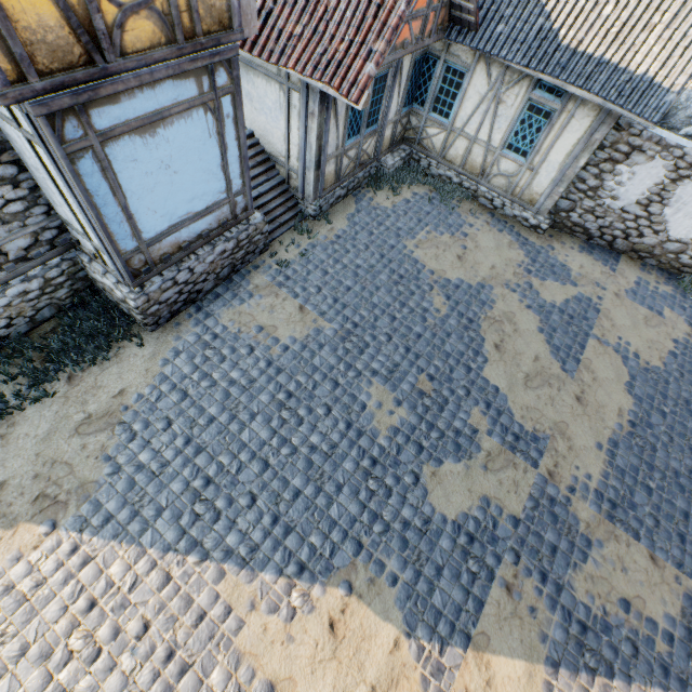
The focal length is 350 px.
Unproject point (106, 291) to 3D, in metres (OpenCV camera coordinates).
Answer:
(-4.71, -1.07, 6.81)

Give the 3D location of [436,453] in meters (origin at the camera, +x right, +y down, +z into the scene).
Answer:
(1.69, 2.01, 6.47)

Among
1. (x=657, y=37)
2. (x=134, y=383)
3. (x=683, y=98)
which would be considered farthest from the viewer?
(x=683, y=98)

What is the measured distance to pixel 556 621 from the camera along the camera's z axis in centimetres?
536

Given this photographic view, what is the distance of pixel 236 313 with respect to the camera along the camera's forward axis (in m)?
7.46

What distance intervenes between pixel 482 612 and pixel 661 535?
3810mm

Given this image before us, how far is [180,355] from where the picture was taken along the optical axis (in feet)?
22.2

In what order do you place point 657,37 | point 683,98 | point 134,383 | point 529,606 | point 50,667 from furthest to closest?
point 683,98, point 657,37, point 134,383, point 529,606, point 50,667

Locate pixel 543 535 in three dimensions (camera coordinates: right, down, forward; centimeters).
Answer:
(341, 328, 598)

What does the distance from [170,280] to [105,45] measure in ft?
11.2

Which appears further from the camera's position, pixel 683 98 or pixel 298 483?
pixel 683 98

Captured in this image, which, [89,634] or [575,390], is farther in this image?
[575,390]

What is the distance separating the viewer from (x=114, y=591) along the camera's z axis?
15.7ft

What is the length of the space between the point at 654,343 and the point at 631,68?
623 centimetres

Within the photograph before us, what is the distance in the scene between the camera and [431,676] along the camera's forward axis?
4809mm

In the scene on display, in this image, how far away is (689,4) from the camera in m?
6.89

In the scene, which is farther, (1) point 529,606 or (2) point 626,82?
(2) point 626,82

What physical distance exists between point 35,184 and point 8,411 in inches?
145

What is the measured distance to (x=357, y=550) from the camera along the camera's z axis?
5469 millimetres

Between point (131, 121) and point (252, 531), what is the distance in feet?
20.0

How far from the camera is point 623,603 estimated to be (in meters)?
5.61

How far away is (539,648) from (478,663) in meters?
1.00

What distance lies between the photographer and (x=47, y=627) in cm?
452
